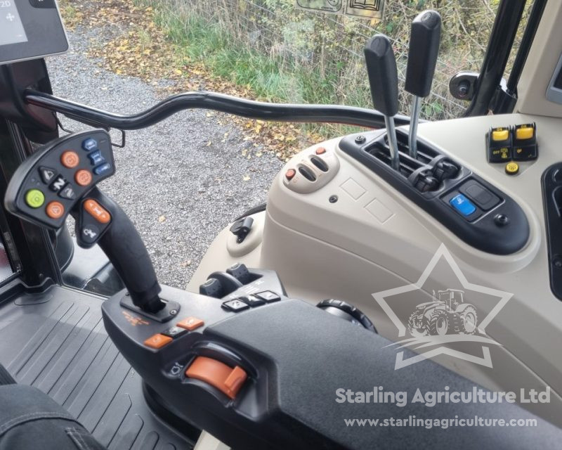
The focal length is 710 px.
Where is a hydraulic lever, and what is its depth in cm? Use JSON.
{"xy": [421, 66], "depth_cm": 84.3}
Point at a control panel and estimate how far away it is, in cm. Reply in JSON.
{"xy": [447, 191], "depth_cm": 92.1}
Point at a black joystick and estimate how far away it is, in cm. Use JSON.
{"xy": [90, 209], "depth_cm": 78.8}
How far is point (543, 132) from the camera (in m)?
0.96
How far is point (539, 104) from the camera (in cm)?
96.7
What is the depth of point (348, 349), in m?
0.72
